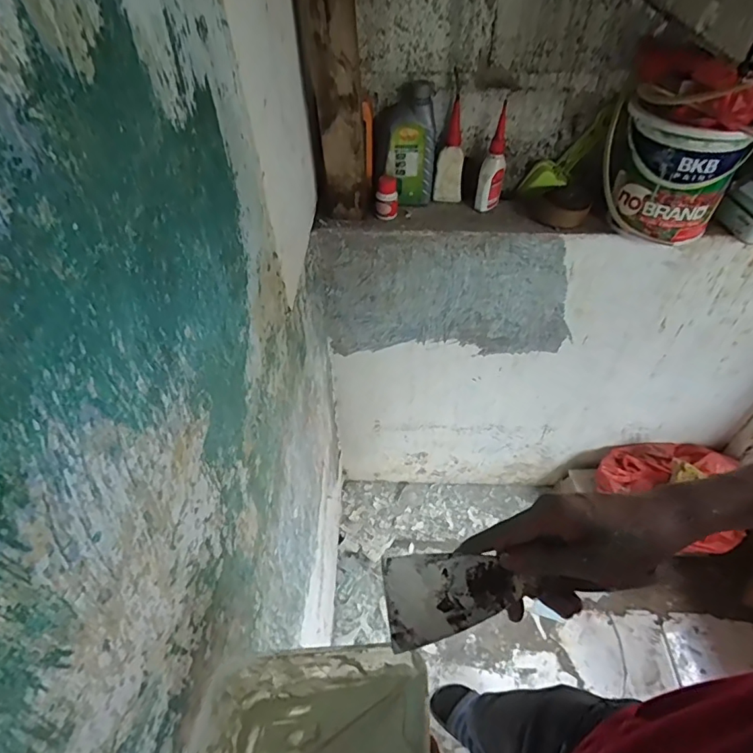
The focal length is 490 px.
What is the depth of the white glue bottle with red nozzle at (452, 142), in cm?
90.6
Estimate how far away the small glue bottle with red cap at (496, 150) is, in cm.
89.7
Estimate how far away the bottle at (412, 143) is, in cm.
89.2
